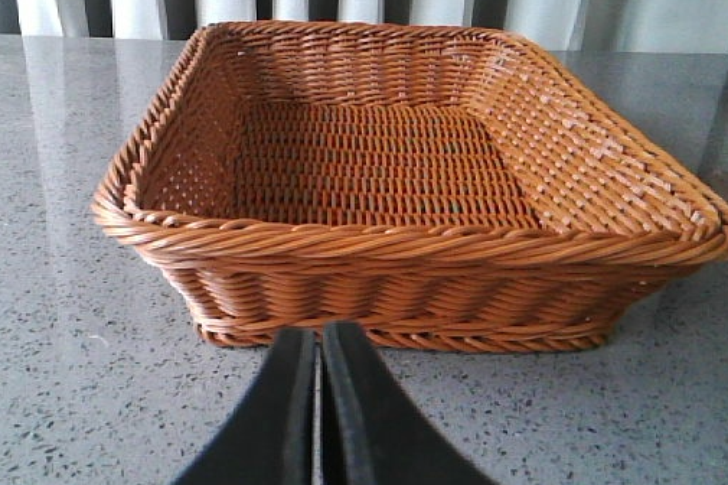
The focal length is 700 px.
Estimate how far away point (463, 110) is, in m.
0.530
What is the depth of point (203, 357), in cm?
28.5
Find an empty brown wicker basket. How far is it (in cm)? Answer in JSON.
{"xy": [418, 240], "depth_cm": 23.9}
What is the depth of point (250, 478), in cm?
7.0
